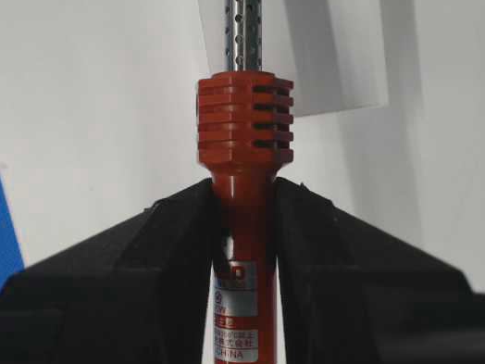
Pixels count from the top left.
What is the distance between the camera and the soldering iron at (246, 144)? Measure in cm. A rough figure will do. Number only. 14
From the spot at pixel (372, 175), how far is the soldering iron at (246, 144)? Measure in cm. A rough figure will do. Number only. 8
The spot at pixel (8, 140) — depth? Measure in cm. A rough figure will do. Number only. 22
Work out how far the spot at pixel (1, 322) is from the camera's viewpoint. Measure in cm. A rough figure will do. Number only. 7
i need the depth for the spot at pixel (108, 129)
Measure in cm. A rough figure will do. Number only. 22
Report the depth value at the spot at pixel (196, 179). Measure in cm. A rough figure will do. Number only. 22
